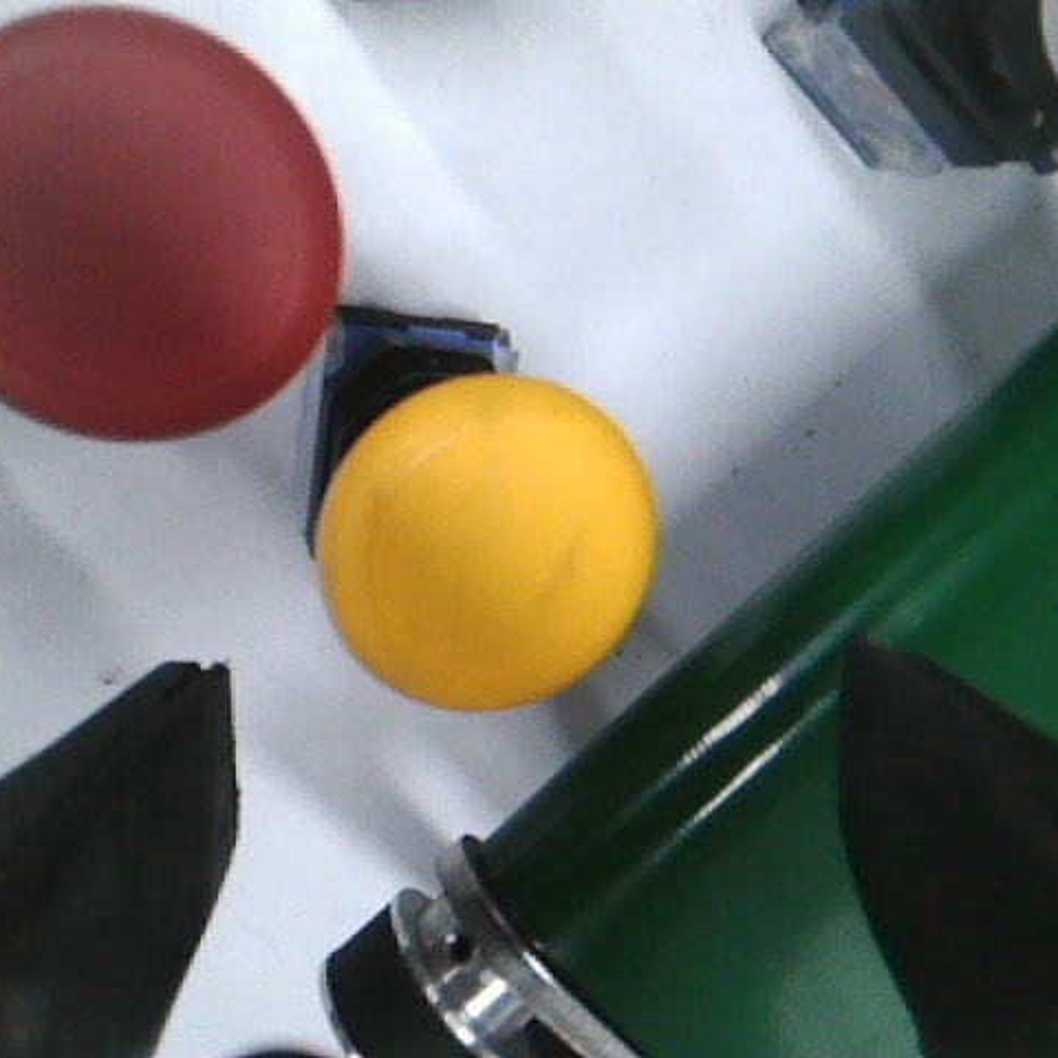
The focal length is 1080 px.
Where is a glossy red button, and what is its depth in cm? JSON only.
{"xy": [117, 214], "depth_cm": 9.5}
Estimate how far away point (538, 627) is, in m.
0.12
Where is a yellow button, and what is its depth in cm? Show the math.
Pixel: (488, 530)
Opposite edges: (322, 582), (651, 500)
Size in the image = sqrt((651 - 322)^2 + (582 - 500)^2) = 339 px
True size: about 3.7 cm
Depth = focal length * true size / size in the image = 1080 * 3.7 / 339 = 11.8 cm
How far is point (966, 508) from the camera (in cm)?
14.3
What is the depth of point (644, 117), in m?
0.18
